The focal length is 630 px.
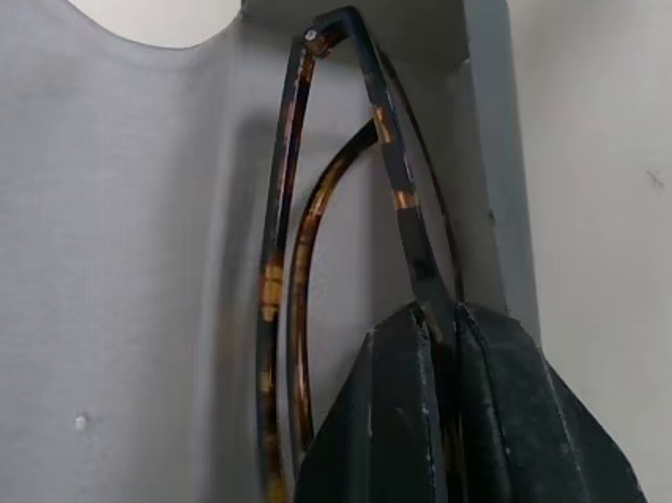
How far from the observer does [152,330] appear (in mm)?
112

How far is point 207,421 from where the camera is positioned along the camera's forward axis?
10.9 centimetres

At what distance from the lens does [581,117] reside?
14.6cm

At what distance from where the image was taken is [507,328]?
3.10 inches

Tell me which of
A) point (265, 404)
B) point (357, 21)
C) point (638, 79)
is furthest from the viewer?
point (638, 79)

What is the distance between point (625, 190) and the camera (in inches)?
5.51

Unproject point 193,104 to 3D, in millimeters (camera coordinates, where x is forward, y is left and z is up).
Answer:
(139, 31, 32)

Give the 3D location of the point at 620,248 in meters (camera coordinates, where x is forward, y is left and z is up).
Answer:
(0.134, -0.063, 0.001)

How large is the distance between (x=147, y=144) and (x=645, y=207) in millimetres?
111

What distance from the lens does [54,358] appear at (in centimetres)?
10.5

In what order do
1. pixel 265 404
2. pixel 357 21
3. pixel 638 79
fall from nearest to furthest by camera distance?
pixel 265 404 < pixel 357 21 < pixel 638 79

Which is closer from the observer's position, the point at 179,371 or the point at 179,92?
the point at 179,371

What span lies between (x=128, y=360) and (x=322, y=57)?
0.243 feet

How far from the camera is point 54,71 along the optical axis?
0.14 meters

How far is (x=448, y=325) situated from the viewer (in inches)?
3.36

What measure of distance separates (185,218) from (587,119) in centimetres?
9.6

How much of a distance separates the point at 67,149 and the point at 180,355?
0.05 metres

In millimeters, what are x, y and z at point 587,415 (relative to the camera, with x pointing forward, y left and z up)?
(66, -28, -18)

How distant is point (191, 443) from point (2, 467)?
2.8cm

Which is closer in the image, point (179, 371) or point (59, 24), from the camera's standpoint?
point (179, 371)

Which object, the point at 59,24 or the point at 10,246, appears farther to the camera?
the point at 59,24

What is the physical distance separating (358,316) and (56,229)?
5.7 centimetres

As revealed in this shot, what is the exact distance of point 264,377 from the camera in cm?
10.5
